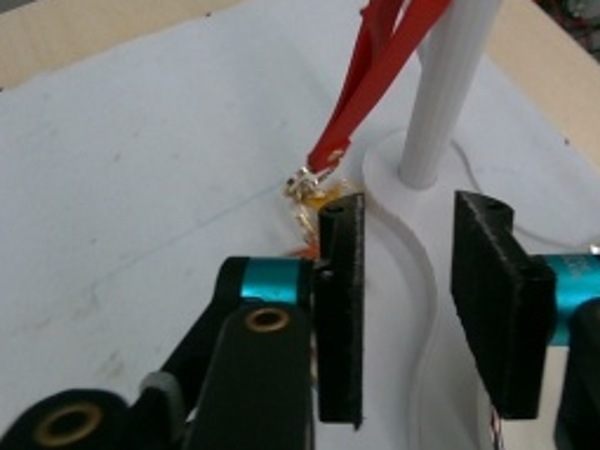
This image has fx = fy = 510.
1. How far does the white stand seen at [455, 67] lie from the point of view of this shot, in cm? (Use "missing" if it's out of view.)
17.7 cm
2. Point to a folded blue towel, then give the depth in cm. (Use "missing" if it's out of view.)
missing
